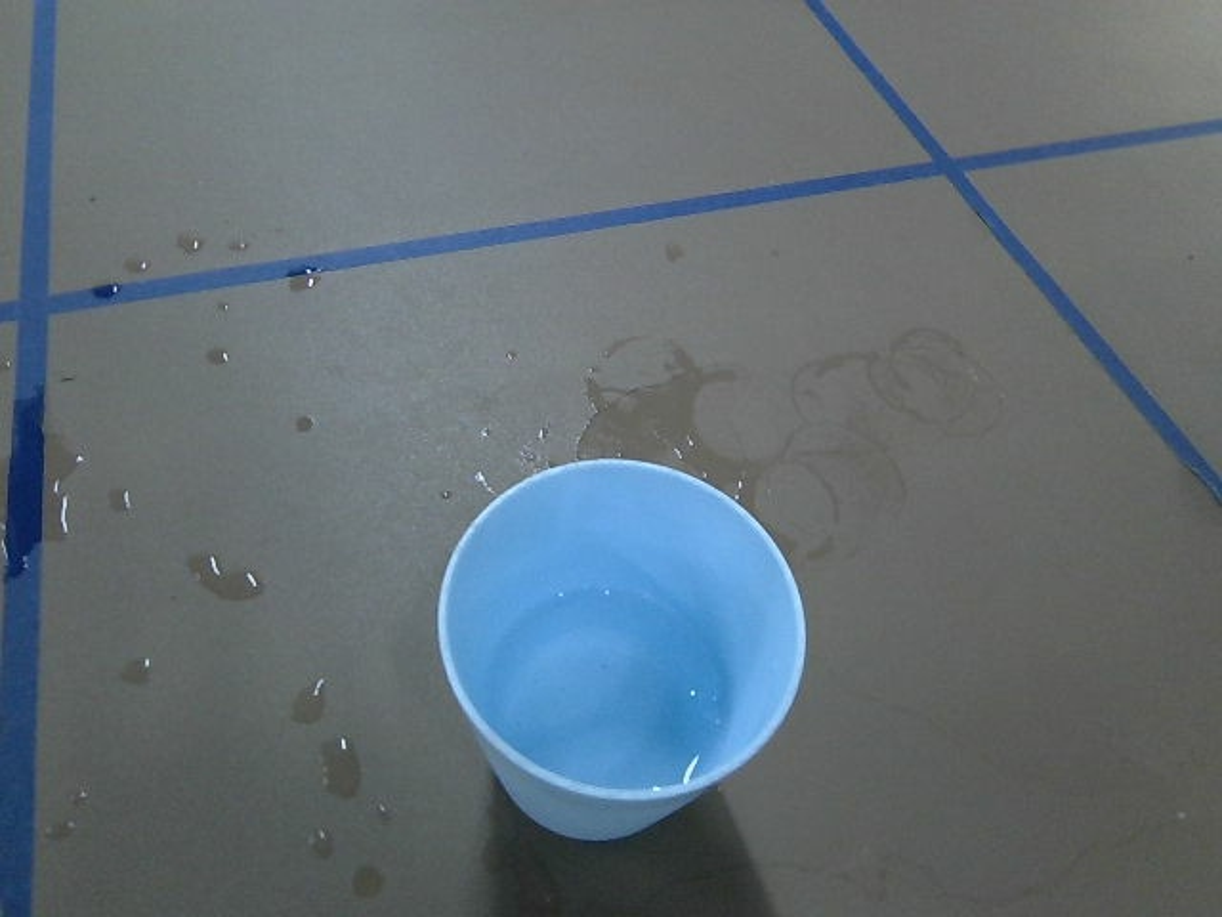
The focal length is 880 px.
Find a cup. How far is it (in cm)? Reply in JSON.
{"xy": [621, 625], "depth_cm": 24.7}
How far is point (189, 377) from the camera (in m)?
0.311
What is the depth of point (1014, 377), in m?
0.351
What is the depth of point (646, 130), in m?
0.420
